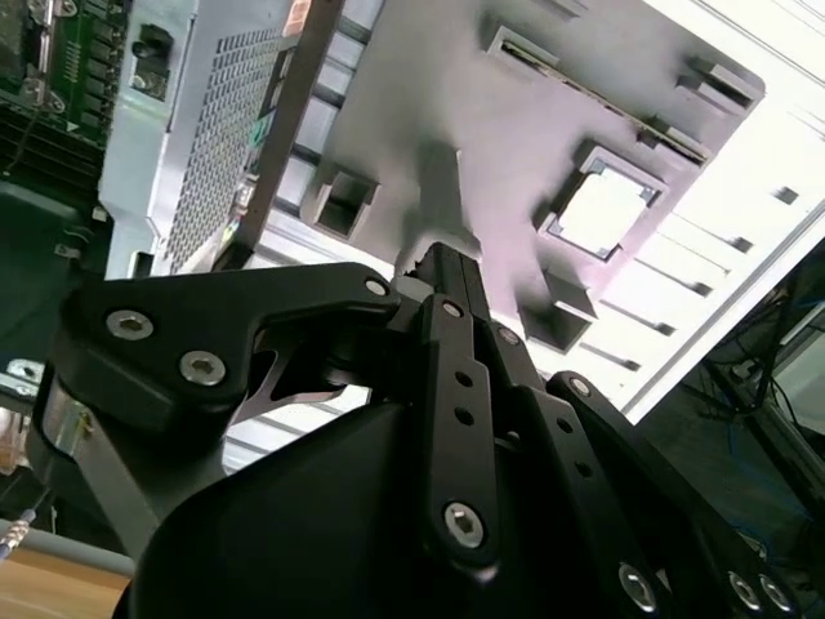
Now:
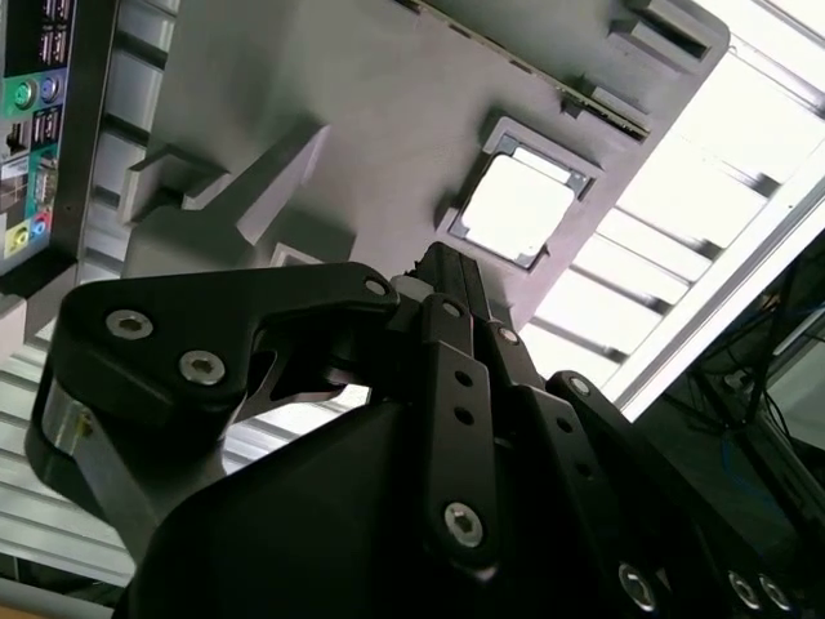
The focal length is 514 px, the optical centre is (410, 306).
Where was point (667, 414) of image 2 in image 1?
[679, 403]
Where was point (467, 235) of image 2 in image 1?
[561, 233]
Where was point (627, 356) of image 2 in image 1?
[674, 330]
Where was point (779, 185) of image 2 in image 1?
[797, 195]
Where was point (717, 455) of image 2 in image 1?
[725, 443]
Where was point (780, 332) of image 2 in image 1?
[787, 323]
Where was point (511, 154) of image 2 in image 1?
[600, 173]
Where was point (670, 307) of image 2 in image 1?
[710, 290]
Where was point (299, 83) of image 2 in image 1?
[442, 119]
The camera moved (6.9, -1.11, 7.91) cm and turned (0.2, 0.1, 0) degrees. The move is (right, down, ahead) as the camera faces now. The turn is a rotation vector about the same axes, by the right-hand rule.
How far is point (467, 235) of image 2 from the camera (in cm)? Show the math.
Match in image 1: (561, 233)
Lens distortion: small
Without the rotation = (561, 233) rotated by (-0.2, -0.1, 0) degrees = (560, 235)
Shift in x = 560 - 467 = 93 px
Pixels from centre = 560 - 410 = 150 px
Depth = (focal length * move right - pixels from centre * move ahead) / shift = (514 * 6.9 - 150 * 7.91) / 93 = (3546.6 - 1186.5) / 93 = 2360.1 / 93 = 25.4 cm
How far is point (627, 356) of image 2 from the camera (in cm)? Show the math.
Match in image 1: (674, 330)
Lens distortion: small
Without the rotation = (674, 330) rotated by (-0.2, -0.1, 0) degrees = (673, 332)
Shift in x = 673 - 627 = 46 px
Pixels from centre = 673 - 410 = 263 px
Depth = (focal length * move right - pixels from centre * move ahead) / shift = (514 * 6.9 - 263 * 7.91) / 46 = (3546.6 - 2080.33) / 46 = 1466.27 / 46 = 31.9 cm
